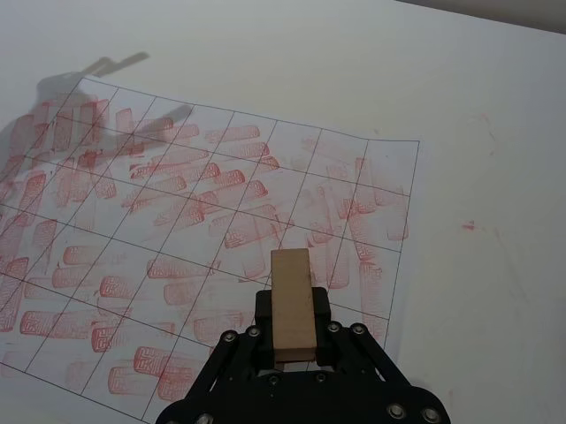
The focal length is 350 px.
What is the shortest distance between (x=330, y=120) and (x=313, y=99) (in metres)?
0.02

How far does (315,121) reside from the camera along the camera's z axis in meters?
0.24

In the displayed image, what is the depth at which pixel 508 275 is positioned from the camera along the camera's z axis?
0.18m

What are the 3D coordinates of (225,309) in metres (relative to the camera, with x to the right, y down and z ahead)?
(-0.031, 0.054, 0.194)

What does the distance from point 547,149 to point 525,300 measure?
0.10 metres

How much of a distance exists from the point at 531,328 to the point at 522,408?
0.04 metres

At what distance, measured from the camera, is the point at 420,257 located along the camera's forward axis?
0.633 feet

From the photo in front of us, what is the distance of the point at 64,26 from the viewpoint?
0.30 m

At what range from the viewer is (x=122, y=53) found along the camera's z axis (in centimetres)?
28.1

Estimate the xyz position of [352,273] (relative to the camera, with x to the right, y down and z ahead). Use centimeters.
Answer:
(3.9, 3.4, 19.6)

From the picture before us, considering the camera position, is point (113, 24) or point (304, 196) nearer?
point (304, 196)

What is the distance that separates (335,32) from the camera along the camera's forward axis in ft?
0.88

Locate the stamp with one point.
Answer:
(293, 305)

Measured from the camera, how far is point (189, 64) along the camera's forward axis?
26.8cm

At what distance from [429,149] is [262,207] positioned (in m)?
0.11

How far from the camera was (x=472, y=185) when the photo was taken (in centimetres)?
20.6

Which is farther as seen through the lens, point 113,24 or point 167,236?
point 113,24

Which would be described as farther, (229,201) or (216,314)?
(229,201)
